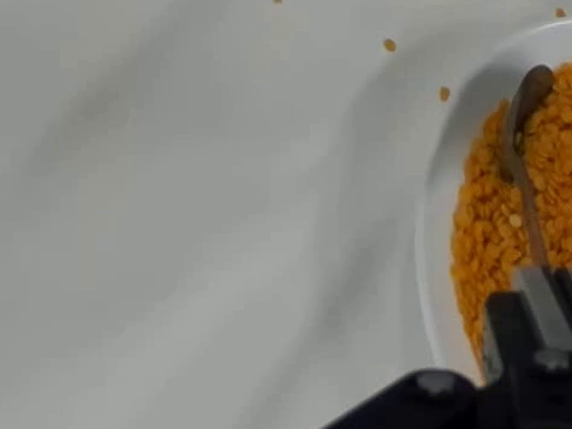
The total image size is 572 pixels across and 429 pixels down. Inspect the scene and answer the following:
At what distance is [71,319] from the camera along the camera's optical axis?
19.4 cm

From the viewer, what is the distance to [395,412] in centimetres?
11.2

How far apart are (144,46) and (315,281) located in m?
0.076

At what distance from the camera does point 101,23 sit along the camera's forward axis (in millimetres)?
221

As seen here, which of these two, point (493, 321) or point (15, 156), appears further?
point (15, 156)

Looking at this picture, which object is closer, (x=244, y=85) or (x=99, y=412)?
(x=99, y=412)

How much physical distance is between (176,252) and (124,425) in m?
0.043

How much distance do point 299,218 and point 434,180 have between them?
0.147 feet

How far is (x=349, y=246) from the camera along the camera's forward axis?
0.736 ft

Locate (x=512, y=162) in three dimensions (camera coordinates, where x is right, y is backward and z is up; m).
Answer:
(0.066, -0.233, 0.015)

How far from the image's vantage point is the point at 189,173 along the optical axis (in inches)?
8.47

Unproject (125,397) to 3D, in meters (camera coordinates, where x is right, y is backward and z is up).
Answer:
(-0.036, -0.193, -0.042)

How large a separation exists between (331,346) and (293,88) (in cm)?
7.4

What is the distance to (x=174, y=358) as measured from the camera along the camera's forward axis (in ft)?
0.652

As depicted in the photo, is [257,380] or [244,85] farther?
[244,85]

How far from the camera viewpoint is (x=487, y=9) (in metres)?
0.272

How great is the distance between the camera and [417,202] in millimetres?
237
